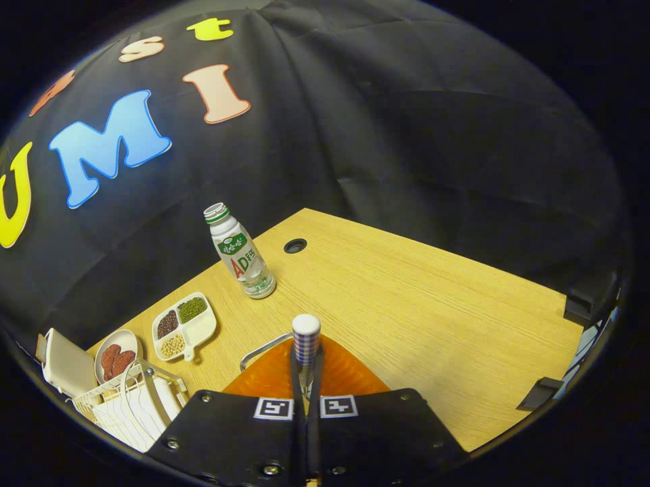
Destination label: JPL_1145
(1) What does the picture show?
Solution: A gripper holds a striped object over a wooden table with a bottle, a divided tray of beans, a plate and a white rack, in front of a black cloth with colourful letters.
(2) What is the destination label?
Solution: JPL_1145
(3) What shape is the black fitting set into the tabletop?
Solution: Round
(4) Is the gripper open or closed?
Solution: Closed on an object
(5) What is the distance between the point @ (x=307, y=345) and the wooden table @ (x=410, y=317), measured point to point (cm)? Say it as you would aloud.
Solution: Twenty-two centimetres
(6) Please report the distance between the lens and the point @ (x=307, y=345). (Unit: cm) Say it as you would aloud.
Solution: Ten centimetres
